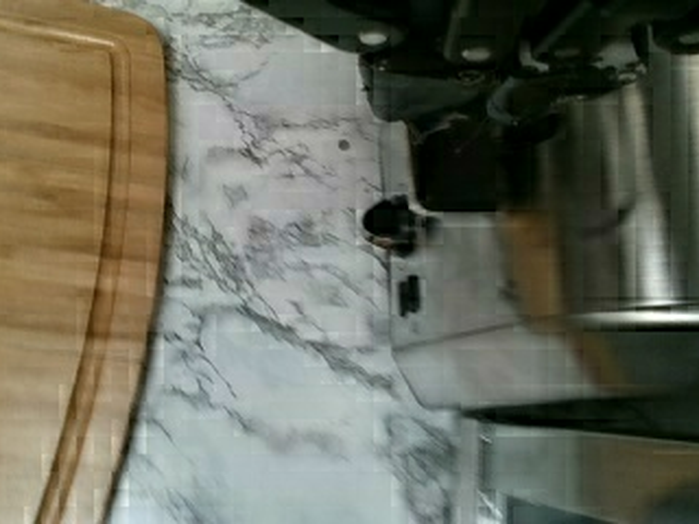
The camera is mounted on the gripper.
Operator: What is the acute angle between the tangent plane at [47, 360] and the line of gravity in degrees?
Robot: approx. 89°
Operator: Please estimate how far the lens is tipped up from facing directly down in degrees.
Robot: approx. 17°
